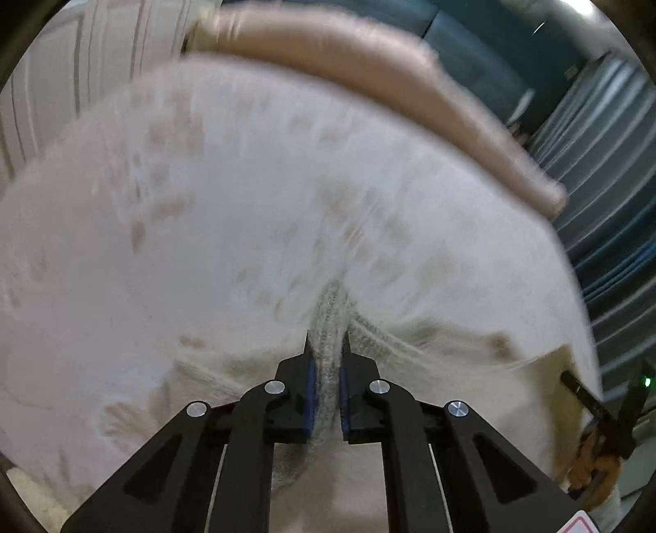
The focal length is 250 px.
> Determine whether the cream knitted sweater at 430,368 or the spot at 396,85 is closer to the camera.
Comparing how far the cream knitted sweater at 430,368 and the spot at 396,85 are from the camera, the nearer is the cream knitted sweater at 430,368.
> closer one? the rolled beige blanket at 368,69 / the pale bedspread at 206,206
Of the rolled beige blanket at 368,69 and the pale bedspread at 206,206, the camera is closer to the pale bedspread.
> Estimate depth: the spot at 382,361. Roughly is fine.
The depth of the spot at 382,361 is 204 mm.
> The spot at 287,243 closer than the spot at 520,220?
yep
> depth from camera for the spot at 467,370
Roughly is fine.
The z-distance from the camera to the spot at 467,370 is 236 mm.
